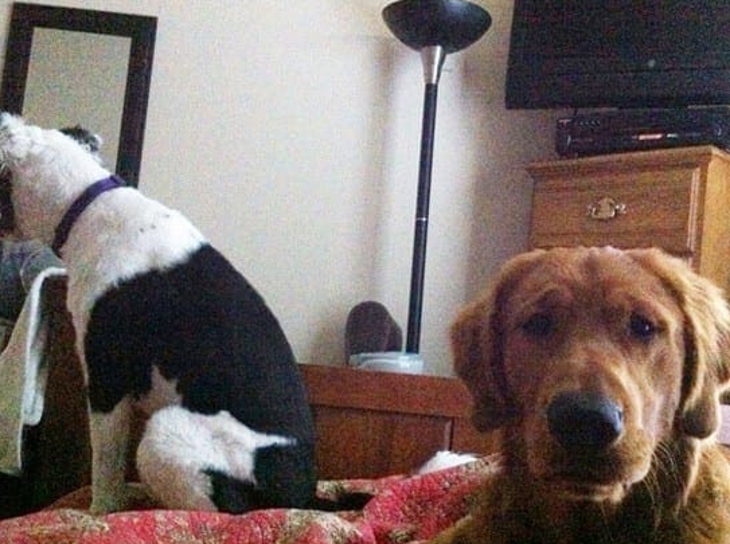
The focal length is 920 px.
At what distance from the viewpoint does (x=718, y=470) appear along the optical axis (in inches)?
47.4

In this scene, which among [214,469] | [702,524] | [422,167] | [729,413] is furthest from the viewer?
[422,167]

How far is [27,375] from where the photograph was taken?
241cm

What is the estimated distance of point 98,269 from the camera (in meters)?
2.05

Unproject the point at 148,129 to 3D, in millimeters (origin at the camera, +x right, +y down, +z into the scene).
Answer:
(-730, -481, 3118)

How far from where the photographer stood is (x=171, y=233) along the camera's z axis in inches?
82.3

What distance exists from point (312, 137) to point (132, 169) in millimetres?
612

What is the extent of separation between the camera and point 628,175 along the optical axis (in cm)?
255

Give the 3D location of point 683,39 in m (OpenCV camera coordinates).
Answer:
(0.93, -0.68, 2.67)

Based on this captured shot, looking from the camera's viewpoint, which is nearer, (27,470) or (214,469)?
(214,469)

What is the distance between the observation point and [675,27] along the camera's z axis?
106 inches

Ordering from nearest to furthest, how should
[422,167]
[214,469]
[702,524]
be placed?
[702,524]
[214,469]
[422,167]

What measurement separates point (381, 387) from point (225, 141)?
1.16 metres

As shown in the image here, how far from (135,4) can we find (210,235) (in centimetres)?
84

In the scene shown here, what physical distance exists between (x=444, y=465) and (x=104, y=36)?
1935mm

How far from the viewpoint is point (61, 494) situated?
2542 millimetres

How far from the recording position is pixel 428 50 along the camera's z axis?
286cm

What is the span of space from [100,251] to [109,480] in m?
0.50

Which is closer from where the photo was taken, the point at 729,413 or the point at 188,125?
the point at 729,413

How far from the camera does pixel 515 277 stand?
1.30 meters

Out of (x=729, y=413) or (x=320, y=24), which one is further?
(x=320, y=24)

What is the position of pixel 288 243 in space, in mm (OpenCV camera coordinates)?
(-259, -95, 3114)

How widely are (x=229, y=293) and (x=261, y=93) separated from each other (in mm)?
1344
